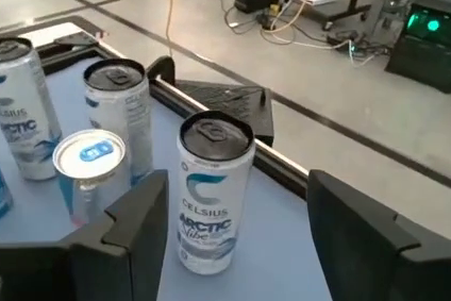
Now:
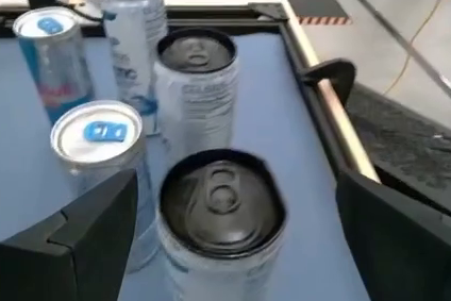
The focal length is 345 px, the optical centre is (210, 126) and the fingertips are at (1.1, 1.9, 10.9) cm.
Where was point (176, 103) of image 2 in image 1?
[121, 114]
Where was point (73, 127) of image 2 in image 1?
[66, 156]
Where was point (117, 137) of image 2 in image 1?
[107, 151]
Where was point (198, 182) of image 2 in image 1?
[195, 133]
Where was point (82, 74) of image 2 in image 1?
out of view
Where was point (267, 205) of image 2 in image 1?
[238, 129]
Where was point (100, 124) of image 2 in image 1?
[88, 148]
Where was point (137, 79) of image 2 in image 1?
[37, 127]
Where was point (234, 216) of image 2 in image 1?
[228, 140]
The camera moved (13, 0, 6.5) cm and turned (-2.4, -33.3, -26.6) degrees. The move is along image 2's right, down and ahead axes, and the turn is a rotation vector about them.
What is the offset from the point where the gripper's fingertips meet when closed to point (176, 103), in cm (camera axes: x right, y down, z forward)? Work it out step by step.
In image 1: (121, 114)
Lens distortion: small
Without the rotation = (121, 114) rotated by (2.4, 33.3, 26.6) degrees = (339, 107)
Shift in x = 339 - 176 = 163 px
Pixels from centre = 339 - 210 = 129 px
Depth = (focal length * move right - pixels from centre * move ahead) / shift = (345 * 13 - 129 * 6.5) / 163 = (4485 - 838.5) / 163 = 3646.5 / 163 = 22.4 cm
Right of the camera = (x - centre x) * depth / focal length = (176 - 210) * 22.4 / 345 = -2.2 cm
Down from the camera = (y - centre y) * depth / focal length = (103 - 126) * 22.4 / 345 = -1.5 cm
From the fingertips = (right, down, depth) - fingertips = (-2.2, -1.5, 22.4) - (1.1, 1.9, 10.9) = (-3.3, -3.4, 11.5) cm
Between the fingers? no
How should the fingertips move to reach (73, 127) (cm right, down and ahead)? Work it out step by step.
In image 1: (66, 156)
Lens distortion: small
Without the rotation = (66, 156) rotated by (2.4, 33.3, 26.6) degrees = (273, 122)
Shift in x = 273 - 73 = 200 px
Pixels from centre = 273 - 210 = 63 px
Depth = (focal length * move right - pixels from centre * move ahead) / shift = (345 * 13 - 63 * 6.5) / 200 = (4485 - 409.5) / 200 = 4075.5 / 200 = 20.4 cm
Right of the camera = (x - centre x) * depth / focal length = (73 - 210) * 20.4 / 345 = -8.1 cm
Down from the camera = (y - centre y) * depth / focal length = (127 - 126) * 20.4 / 345 = 0.1 cm
From the fingertips = (right, down, depth) - fingertips = (-8.1, 0.1, 20.4) - (1.1, 1.9, 10.9) = (-9.2, -1.8, 9.5) cm
Between the fingers? no
